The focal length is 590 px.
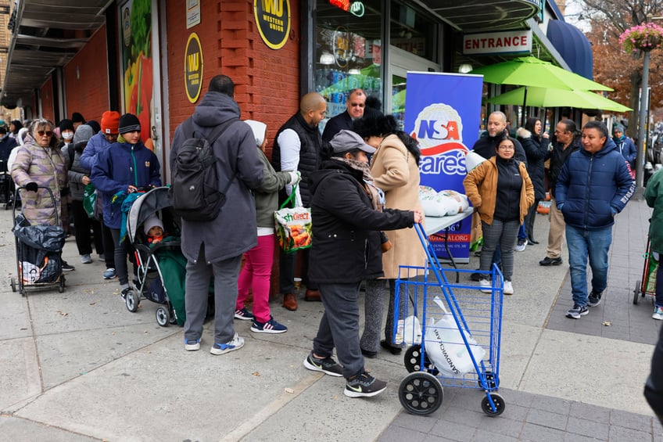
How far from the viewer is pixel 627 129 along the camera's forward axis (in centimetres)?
2720

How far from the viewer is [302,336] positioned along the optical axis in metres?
5.00

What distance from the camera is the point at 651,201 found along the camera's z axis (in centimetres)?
570

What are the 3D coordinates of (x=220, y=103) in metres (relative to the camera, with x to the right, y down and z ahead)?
(-0.83, -0.87, 4.34)

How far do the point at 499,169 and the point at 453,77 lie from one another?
1.33 metres

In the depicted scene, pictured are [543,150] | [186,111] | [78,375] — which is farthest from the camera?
[543,150]

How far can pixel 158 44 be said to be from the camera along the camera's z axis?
6668mm

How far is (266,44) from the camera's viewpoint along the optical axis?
5.71m

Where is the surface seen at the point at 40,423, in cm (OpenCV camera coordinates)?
(-172, 119, 345)

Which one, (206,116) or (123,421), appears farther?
(206,116)

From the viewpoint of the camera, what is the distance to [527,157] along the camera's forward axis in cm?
851

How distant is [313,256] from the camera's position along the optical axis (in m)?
3.81

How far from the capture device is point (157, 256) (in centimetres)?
509

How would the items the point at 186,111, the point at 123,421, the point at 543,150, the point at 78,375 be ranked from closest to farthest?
the point at 123,421 < the point at 78,375 < the point at 186,111 < the point at 543,150

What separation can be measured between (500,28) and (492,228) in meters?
5.06

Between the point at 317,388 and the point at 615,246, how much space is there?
687 centimetres

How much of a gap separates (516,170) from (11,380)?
16.8 ft

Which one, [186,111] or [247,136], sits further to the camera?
[186,111]

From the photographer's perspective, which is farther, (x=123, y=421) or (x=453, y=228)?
(x=453, y=228)

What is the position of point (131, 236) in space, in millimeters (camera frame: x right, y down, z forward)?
(-1734, 136, 5078)

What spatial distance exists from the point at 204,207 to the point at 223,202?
0.57ft

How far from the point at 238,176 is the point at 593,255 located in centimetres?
352

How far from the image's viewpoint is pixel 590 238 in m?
5.59
